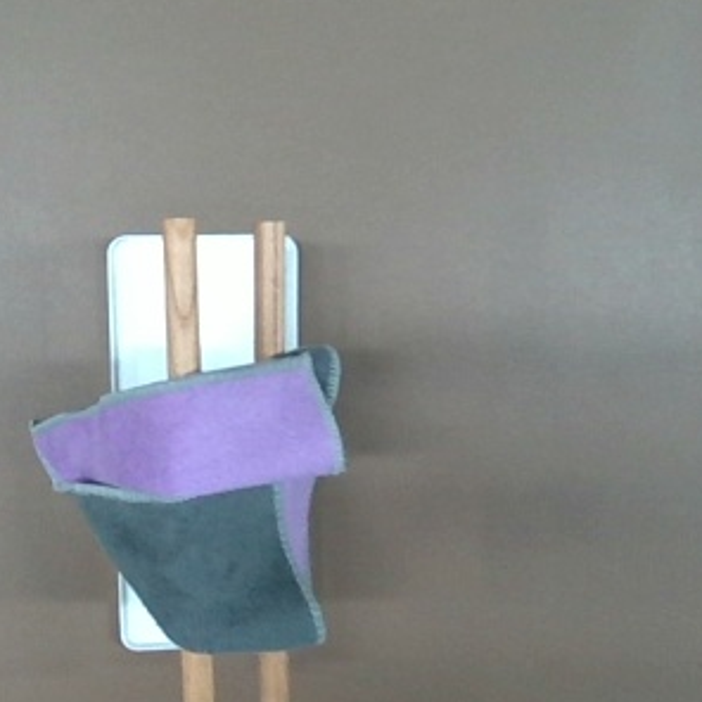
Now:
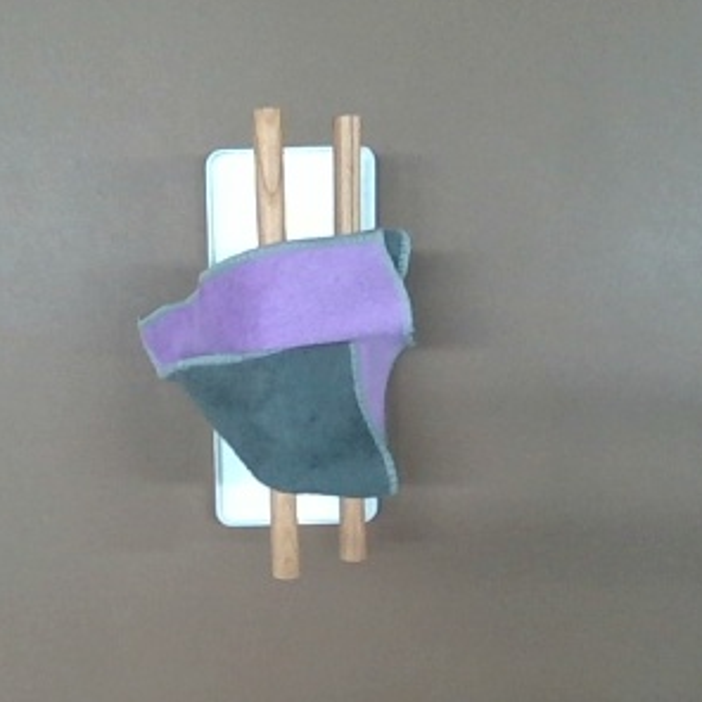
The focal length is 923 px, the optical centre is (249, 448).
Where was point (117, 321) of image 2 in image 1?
[6, 423]
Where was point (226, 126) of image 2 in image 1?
[130, 208]
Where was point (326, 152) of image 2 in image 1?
[244, 246]
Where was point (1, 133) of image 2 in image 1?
out of view
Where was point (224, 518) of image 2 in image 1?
[128, 641]
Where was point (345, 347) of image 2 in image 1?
[267, 489]
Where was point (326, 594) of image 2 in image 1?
out of view
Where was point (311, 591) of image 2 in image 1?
out of view
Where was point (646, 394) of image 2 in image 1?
[581, 501]
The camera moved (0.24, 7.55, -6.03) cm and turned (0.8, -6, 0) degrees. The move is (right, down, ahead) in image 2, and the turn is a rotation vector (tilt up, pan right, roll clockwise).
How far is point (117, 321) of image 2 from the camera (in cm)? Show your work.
Same point in image 1: (6, 423)
Lens distortion: small
Without the rotation = (6, 423) rotated by (-0.8, 6, 0) degrees = (107, 436)
Disparity in y = 436 - 321 = 115 px
Pixels from centre = 436 - 448 = -12 px
Depth = (focal length * move down - pixels from centre * move ahead) / disparity = (923 * 7.55 - (-12) * (-6.03)) / 115 = (6968.65 - 72.36) / 115 = 6896.29 / 115 = 60.0 cm
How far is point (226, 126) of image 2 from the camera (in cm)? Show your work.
Same point in image 1: (130, 208)
Lens distortion: small
Without the rotation = (130, 208) rotated by (-0.8, 6, 0) degrees = (228, 224)
Disparity in y = 224 - 126 = 98 px
Pixels from centre = 224 - 448 = -224 px
Depth = (focal length * move down - pixels from centre * move ahead) / disparity = (923 * 7.55 - (-224) * (-6.03)) / 98 = (6968.65 - 1350.72) / 98 = 5617.93 / 98 = 57.3 cm
